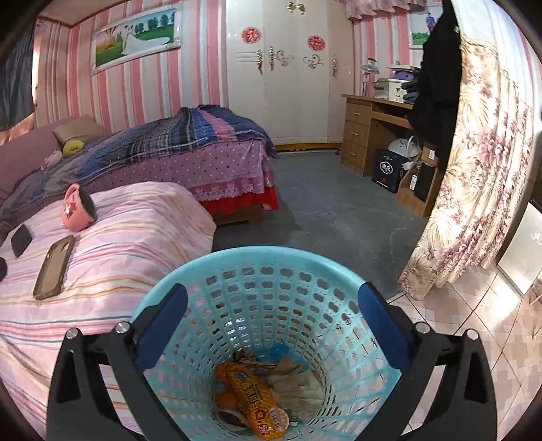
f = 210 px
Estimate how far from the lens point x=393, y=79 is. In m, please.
1.347
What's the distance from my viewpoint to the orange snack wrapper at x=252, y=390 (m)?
0.248
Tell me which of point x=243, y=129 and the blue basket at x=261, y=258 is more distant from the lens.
point x=243, y=129
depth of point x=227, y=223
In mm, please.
1165
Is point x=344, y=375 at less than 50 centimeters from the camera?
yes
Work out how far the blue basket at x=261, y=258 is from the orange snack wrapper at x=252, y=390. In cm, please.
22.1
